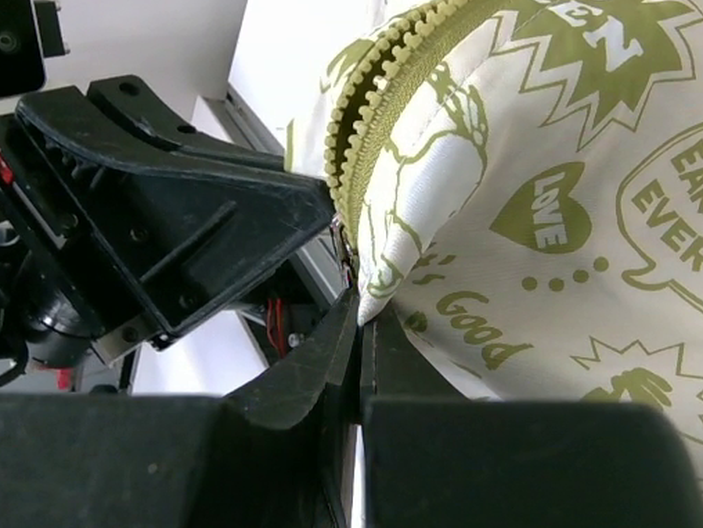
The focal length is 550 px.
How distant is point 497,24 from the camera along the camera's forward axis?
4.48 inches

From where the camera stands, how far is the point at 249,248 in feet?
0.592

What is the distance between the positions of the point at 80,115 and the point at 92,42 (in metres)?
0.443

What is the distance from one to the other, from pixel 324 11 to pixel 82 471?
1.436 ft

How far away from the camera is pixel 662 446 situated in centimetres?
3.2

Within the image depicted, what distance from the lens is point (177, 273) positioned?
197 millimetres

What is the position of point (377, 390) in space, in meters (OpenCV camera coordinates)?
(0.004, 0.019, 0.082)

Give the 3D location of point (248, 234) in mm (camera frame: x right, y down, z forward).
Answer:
(-33, -10, 179)

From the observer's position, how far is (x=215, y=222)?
7.16 inches

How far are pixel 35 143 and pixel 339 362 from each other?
15.7 centimetres

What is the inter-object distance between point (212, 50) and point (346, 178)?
1.801ft

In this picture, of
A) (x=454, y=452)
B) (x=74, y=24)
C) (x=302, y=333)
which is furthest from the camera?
(x=74, y=24)

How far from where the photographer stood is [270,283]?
44.3 cm

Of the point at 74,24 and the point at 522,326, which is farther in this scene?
the point at 74,24

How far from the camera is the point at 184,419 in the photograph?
3.4cm

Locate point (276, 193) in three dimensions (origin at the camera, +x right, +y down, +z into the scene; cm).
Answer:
(-2.3, -2.2, 16.8)

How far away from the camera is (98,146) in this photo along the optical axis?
0.605 ft

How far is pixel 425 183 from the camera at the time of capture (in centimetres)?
11.1

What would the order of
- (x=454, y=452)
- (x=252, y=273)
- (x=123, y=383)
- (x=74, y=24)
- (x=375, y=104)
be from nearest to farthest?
(x=454, y=452)
(x=375, y=104)
(x=252, y=273)
(x=74, y=24)
(x=123, y=383)

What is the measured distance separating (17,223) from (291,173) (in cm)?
10.5

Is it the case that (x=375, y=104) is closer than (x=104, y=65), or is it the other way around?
(x=375, y=104)

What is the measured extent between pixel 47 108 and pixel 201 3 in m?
0.452

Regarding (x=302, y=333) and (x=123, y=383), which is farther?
(x=123, y=383)
